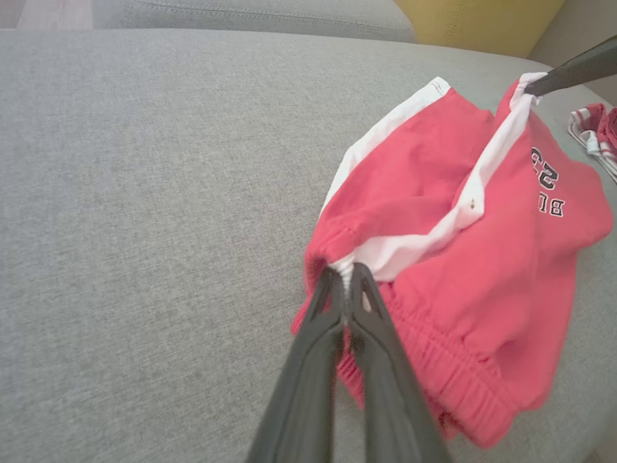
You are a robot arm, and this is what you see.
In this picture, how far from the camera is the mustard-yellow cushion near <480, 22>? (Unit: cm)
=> Approximately 57.9 centimeters.
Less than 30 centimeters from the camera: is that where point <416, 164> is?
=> Yep
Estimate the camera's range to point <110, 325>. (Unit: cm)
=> 14.2 centimeters from the camera.
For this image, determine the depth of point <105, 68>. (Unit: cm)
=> Its depth is about 24.5 centimeters.
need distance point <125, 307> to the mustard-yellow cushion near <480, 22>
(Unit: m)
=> approx 0.756 meters
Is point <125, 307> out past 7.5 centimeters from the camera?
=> Yep
